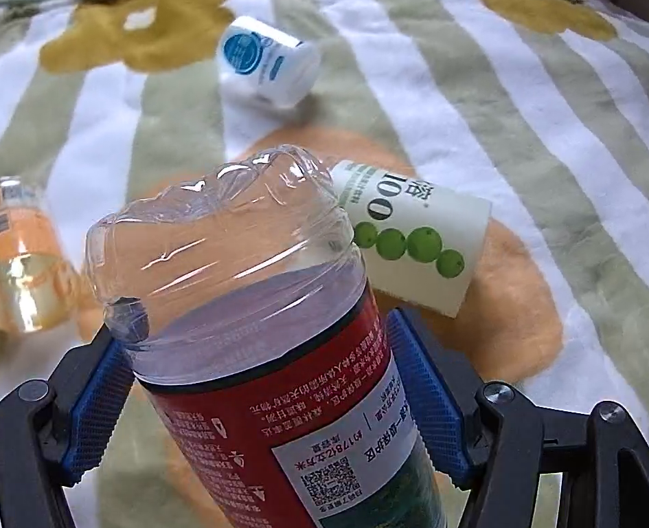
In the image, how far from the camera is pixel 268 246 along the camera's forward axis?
0.076 m

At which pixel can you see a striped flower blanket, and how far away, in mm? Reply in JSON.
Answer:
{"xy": [577, 165], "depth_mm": 319}

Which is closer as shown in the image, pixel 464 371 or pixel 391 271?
pixel 464 371

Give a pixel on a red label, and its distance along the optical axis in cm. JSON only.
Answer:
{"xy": [268, 364], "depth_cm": 7.1}

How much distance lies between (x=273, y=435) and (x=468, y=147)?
11.88 inches

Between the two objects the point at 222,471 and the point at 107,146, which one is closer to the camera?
the point at 222,471

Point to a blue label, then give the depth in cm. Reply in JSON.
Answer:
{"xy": [242, 53], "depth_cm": 31.6}

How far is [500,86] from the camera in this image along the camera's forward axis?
1.216 feet

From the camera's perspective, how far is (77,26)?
0.402 meters

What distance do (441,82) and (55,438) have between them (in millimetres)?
401

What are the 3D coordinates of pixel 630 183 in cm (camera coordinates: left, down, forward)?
(-28.2, -5.9, 30.7)

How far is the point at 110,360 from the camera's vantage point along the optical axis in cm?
8.4

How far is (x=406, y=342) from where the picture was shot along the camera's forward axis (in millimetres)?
98

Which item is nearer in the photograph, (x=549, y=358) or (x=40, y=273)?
(x=40, y=273)

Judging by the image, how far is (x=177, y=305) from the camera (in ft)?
0.238

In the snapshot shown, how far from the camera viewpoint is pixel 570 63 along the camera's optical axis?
0.392 meters

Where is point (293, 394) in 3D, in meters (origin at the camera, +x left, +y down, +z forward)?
(0.005, 0.023, 0.073)

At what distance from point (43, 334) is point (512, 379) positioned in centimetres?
25.5

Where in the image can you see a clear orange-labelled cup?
(21,254)

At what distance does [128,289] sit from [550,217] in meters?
0.293

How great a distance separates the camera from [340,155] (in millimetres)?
309
